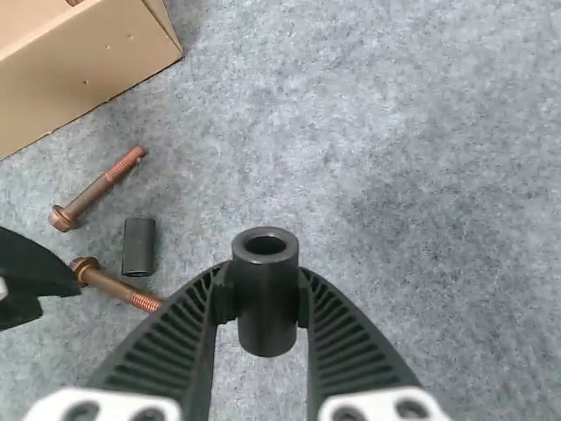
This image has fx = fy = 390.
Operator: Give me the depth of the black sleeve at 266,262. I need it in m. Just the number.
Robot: 0.107
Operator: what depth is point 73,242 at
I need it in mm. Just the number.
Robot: 265
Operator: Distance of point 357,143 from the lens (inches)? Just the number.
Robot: 9.4
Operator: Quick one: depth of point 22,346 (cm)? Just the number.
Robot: 25.1
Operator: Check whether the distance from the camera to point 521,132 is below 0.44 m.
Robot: yes
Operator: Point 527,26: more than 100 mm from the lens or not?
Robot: yes
